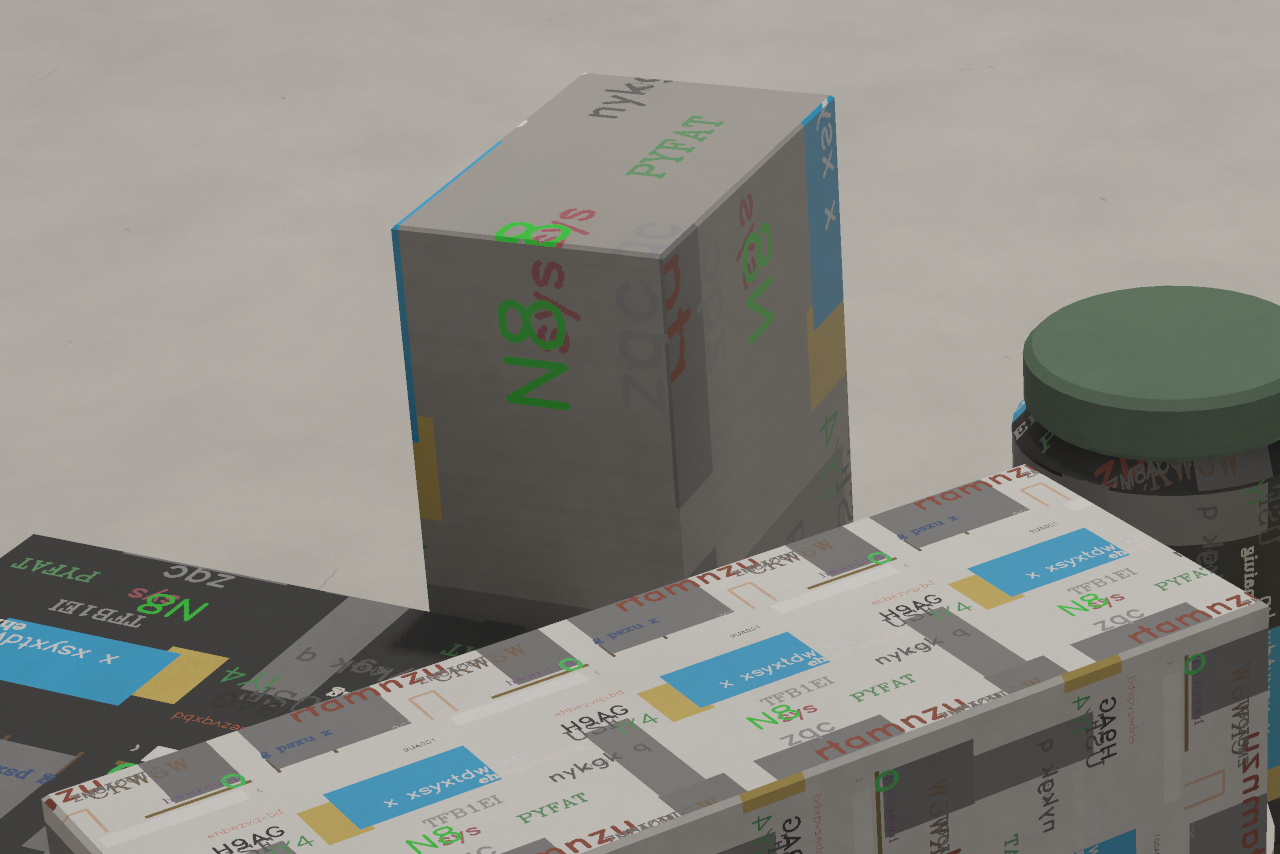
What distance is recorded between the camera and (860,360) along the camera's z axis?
1118 mm

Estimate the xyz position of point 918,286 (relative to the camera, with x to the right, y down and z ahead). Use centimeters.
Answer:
(8.8, -4.4, 116.6)

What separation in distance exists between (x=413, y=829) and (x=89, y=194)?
82.8 centimetres

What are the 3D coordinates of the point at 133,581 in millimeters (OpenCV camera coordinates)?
(-116, 35, 846)

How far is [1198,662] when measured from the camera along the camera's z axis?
1.716 ft

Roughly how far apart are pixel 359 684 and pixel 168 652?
0.157 feet

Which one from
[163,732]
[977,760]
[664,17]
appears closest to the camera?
[977,760]

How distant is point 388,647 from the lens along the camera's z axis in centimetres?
81.0

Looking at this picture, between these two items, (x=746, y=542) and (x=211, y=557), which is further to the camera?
(x=211, y=557)

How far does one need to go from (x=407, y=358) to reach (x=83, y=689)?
0.330ft

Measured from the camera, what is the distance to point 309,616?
82.5cm

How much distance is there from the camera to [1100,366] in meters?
0.816

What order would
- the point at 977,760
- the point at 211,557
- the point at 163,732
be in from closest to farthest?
the point at 977,760, the point at 163,732, the point at 211,557

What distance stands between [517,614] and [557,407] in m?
0.054

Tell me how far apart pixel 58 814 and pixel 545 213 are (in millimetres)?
312

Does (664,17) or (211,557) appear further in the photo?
(664,17)

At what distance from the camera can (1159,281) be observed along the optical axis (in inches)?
45.58

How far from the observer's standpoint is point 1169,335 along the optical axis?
0.828 metres

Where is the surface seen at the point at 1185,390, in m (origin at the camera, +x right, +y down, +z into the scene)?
(0.119, -0.008, 0.802)

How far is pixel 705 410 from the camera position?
31.21 inches

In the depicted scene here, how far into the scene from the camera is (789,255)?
2.714 feet

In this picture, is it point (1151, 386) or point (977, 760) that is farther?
point (1151, 386)

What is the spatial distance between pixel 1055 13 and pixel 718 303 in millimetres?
629
